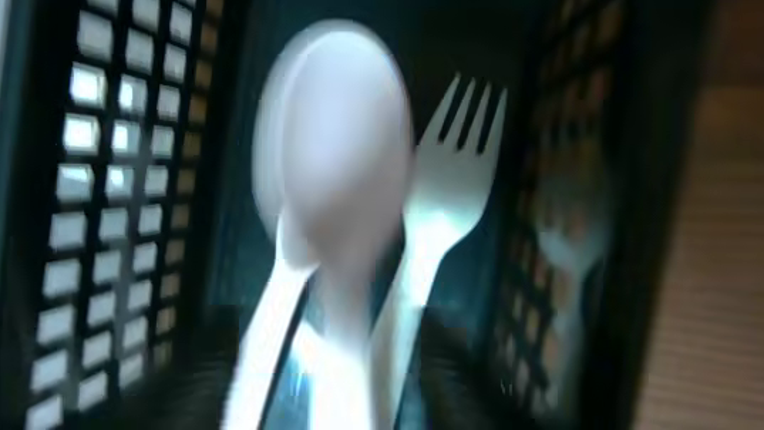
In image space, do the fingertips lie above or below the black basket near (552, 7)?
The fingertips appear below the black basket near (552, 7) in the image.

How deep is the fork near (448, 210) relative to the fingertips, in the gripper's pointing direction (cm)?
6 centimeters forward.

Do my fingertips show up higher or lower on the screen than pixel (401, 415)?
The fingertips are higher in the picture.

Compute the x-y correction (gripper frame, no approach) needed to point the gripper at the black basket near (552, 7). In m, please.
Move the gripper 0.07 meters right and 0.06 meters up.

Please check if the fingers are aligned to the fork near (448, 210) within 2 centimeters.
No

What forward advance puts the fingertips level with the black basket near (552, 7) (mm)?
It's 83 millimeters.

